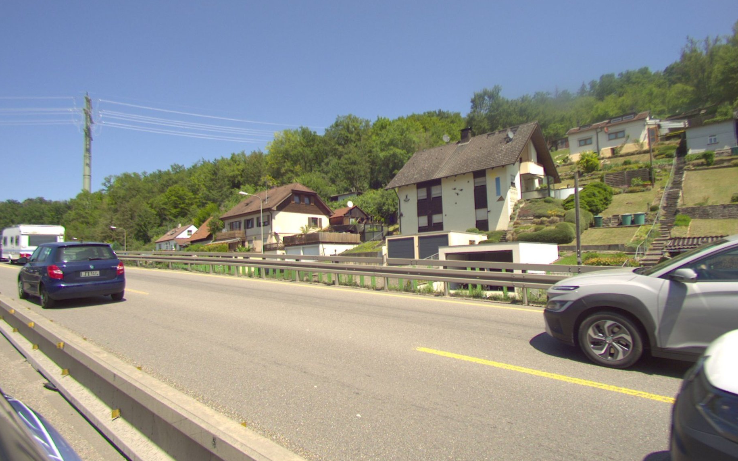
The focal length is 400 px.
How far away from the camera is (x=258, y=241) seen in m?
49.8

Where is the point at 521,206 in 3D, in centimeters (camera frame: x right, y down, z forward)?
(1342, -207, 3559)

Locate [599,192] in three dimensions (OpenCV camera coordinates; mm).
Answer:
(20432, -3291, 35981)

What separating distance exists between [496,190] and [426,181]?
22.8 ft

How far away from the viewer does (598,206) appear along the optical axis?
3412cm

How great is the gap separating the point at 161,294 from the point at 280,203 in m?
37.9

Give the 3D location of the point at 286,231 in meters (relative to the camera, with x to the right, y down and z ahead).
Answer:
(-10.11, 0.06, 49.23)

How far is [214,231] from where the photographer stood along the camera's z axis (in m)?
59.3

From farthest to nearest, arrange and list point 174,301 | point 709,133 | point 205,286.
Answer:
point 709,133 → point 205,286 → point 174,301

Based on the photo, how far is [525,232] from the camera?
103ft

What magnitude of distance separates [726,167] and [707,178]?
13.6 ft

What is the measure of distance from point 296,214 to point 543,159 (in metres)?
28.9

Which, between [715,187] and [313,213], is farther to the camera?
[313,213]

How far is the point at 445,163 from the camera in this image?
41300 millimetres

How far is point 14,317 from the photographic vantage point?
18.7 ft

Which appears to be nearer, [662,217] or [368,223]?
[662,217]

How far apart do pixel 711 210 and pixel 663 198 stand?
5760mm

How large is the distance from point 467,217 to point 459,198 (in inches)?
76.9

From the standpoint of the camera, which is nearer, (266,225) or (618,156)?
(266,225)

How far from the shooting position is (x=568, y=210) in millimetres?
33572

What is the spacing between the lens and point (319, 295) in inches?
413

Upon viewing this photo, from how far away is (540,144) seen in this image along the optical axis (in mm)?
40119

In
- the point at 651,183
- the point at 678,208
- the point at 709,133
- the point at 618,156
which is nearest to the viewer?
the point at 678,208
